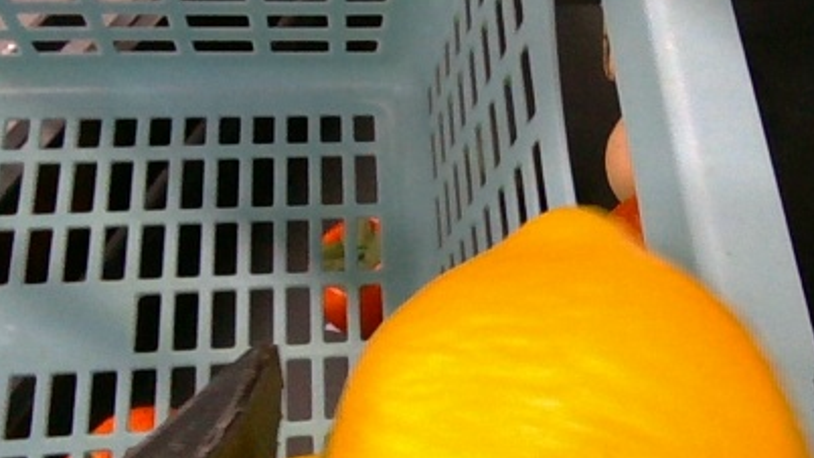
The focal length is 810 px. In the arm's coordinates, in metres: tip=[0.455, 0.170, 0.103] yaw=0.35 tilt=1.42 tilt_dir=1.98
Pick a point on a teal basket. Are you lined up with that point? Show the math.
Teal basket: pixel (65, 144)
Going straight down, the gripper lands at: (541, 375)
Gap right in the image ≈ -0.195 m
Gap up in the image ≈ 0.189 m
Image right, in the arm's axes = (cos(yaw), sin(yaw)) = (cos(0.35), sin(0.35)) = (0.939, 0.343)
Image up, in the arm's axes = (-sin(yaw), cos(yaw)) = (-0.343, 0.939)
Move = gap right · image right + gap up · image up = -0.195 · (0.939, 0.343) + 0.189 · (-0.343, 0.939) = (-0.248, 0.111) m
Target = tip + move = (0.455, 0.170) + (-0.248, 0.111) = (0.207, 0.281) m
Length of the move = √((-0.248)² + 0.111²) = 0.272 m
Lined up (within 0.02 m)? 0.272 ≥ 0.02, so no
